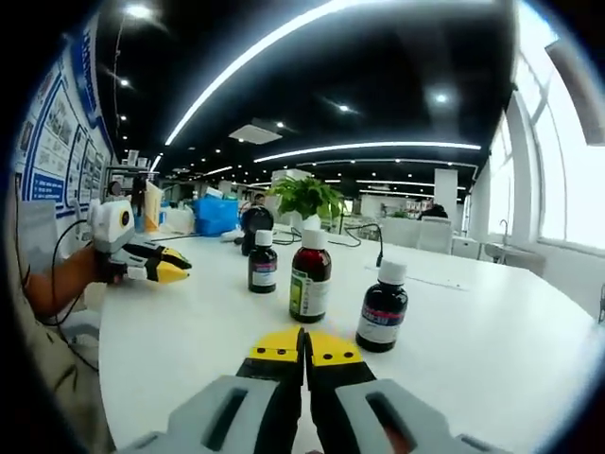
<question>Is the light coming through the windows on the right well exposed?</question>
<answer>No, it's overexposed and washed out.</answer>
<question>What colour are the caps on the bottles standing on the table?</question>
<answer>The bottle caps are white.</answer>
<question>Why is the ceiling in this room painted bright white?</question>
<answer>It isn't; the ceiling is black.</answer>
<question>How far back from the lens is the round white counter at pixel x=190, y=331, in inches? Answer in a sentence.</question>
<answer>I'd say 6.7 inches.</answer>
